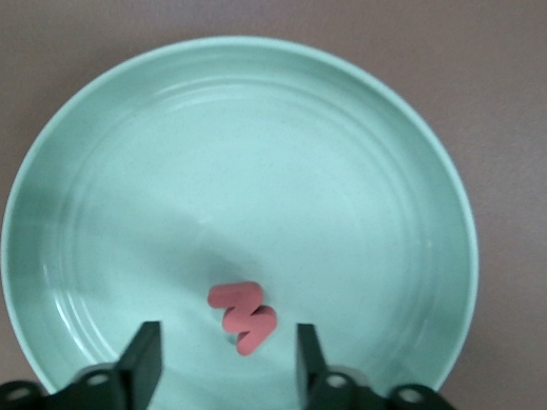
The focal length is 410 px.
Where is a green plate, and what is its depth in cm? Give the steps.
Pixel: (234, 122)
Edges: (1, 242), (476, 242)
Apparent size = 476 − 1 = 475 px
Real size ≈ 19.4 cm
Depth = focal length × real size / apparent size = 410 × 19.4 / 475 = 16.7 cm
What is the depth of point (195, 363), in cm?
20.1
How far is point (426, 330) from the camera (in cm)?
18.4
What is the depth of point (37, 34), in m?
0.176
